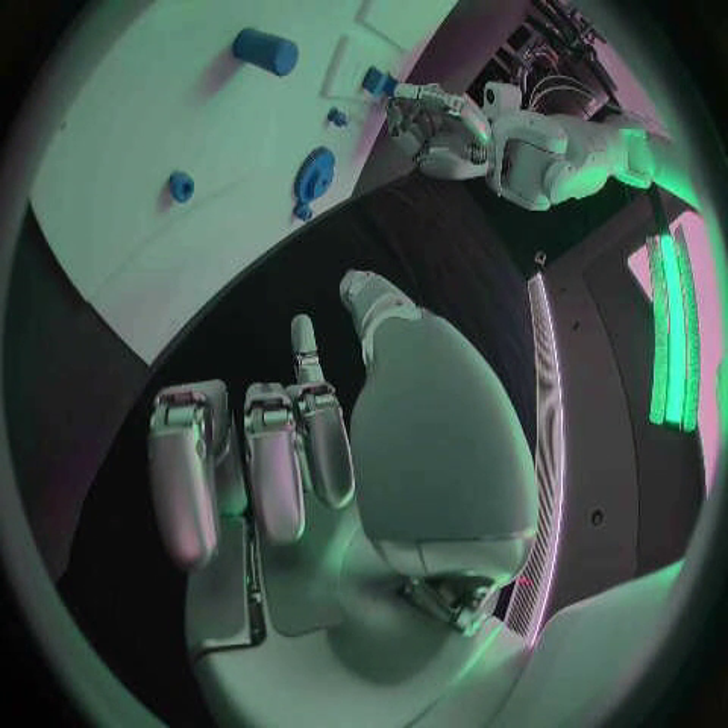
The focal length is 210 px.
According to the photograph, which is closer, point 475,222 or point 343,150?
point 343,150

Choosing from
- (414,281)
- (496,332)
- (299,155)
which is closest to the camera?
(299,155)

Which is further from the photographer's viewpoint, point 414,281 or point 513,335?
point 513,335

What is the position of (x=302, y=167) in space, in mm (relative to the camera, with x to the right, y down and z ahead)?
(-62, -174, 181)

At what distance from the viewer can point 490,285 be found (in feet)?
4.277

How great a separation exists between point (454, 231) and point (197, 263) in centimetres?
160.3

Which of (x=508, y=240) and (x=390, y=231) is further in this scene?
(x=508, y=240)

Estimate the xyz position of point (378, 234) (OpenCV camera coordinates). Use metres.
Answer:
(0.090, -0.469, 0.851)

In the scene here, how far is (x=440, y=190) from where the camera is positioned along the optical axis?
1486 millimetres

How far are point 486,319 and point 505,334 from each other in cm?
24.6

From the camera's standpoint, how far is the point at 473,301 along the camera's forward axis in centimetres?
111.0

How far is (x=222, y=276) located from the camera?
0.625ft

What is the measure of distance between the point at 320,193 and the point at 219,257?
0.451ft

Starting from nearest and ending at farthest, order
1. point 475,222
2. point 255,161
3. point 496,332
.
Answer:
point 255,161, point 496,332, point 475,222

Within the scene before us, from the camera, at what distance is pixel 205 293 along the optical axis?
0.179m

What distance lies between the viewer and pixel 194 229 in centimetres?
11.7

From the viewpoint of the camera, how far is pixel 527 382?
1.166 metres

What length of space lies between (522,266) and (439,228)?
170.3 centimetres

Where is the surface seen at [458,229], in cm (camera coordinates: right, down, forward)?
(78.3, -83.8, 135.0)

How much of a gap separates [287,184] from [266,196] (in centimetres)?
3.1

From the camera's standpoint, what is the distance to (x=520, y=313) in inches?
57.63

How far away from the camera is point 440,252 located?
1094 millimetres

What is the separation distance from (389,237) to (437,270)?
12.52 inches
